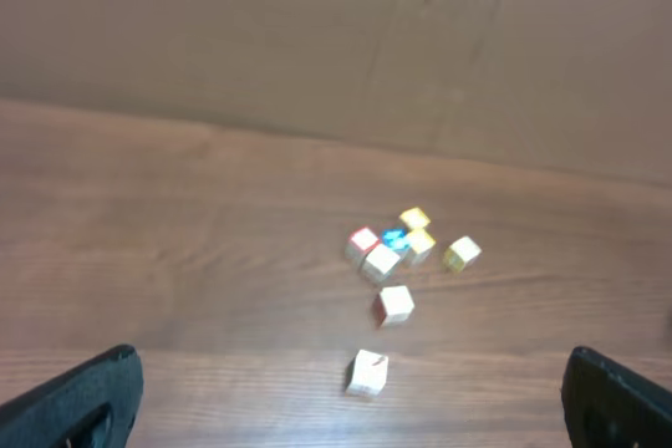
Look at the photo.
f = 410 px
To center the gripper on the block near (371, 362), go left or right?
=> Right
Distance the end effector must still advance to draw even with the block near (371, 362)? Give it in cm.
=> 22.6 cm
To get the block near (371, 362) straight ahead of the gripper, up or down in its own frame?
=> Down
